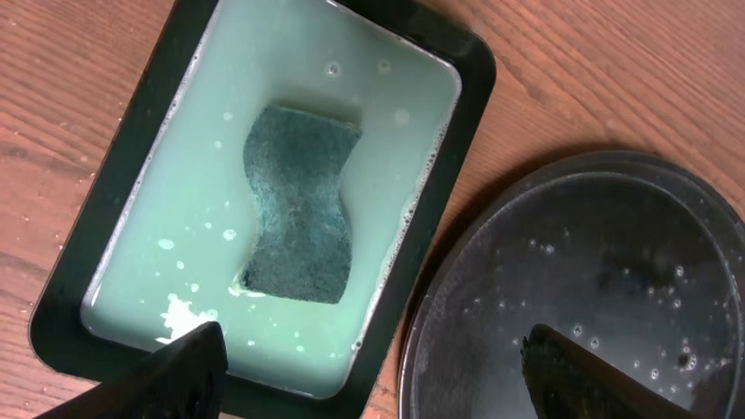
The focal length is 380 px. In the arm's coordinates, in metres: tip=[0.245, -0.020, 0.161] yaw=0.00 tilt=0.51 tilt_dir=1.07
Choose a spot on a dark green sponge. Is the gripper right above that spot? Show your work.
Dark green sponge: pixel (299, 203)
Spot straight below the gripper: (313, 260)
Gap right in the image ≈ -0.008 m
Gap up in the image ≈ 0.036 m
Image right, in the arm's axes = (cos(yaw), sin(yaw)) = (cos(0.00), sin(0.00)) = (1.000, 0.000)
Image up, in the arm's axes = (-sin(yaw), cos(yaw)) = (0.000, 1.000)
Move = gap right × image right + gap up × image up = -0.008 × (1.000, 0.000) + 0.036 × (0.000, 1.000) = (-0.008, 0.036) m
New position = tip + move = (0.245, -0.020) + (-0.008, 0.036) = (0.237, 0.016) m
Length of the move = √((-0.008)² + 0.036²) = 0.037 m
Lined up (within 0.02 m)? 0.037 ≥ 0.02, so no
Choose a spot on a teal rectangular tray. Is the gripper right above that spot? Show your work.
Teal rectangular tray: pixel (140, 234)
Spot straight below the gripper: (313, 260)
Gap right in the image ≈ -0.103 m
Gap up in the image ≈ 0.015 m
Image right, in the arm's axes = (cos(yaw), sin(yaw)) = (cos(0.00), sin(0.00)) = (1.000, 0.000)
Image up, in the arm's axes = (-sin(yaw), cos(yaw)) = (0.000, 1.000)
Move = gap right × image right + gap up × image up = -0.103 × (1.000, 0.000) + 0.015 × (0.000, 1.000) = (-0.103, 0.015) m
New position = tip + move = (0.245, -0.020) + (-0.103, 0.015) = (0.142, -0.005) m
Length of the move = √((-0.103)² + 0.015²) = 0.104 m
Lined up (within 0.02 m)? 0.104 ≥ 0.02, so no
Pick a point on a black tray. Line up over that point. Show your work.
Black tray: pixel (607, 234)
Spot straight below the gripper: (313, 260)
Gap right in the image ≈ 0.246 m
Gap up in the image ≈ 0.013 m
Image right, in the arm's axes = (cos(yaw), sin(yaw)) = (cos(0.00), sin(0.00)) = (1.000, 0.000)
Image up, in the arm's axes = (-sin(yaw), cos(yaw)) = (0.000, 1.000)
Move = gap right × image right + gap up × image up = 0.246 × (1.000, 0.000) + 0.013 × (0.000, 1.000) = (0.246, 0.013) m
New position = tip + move = (0.245, -0.020) + (0.246, 0.013) = (0.491, -0.007) m
Length of the move = √(0.246² + 0.013²) = 0.246 m
Lined up before moving (within 0.02 m)? 0.246 ≥ 0.02, so no
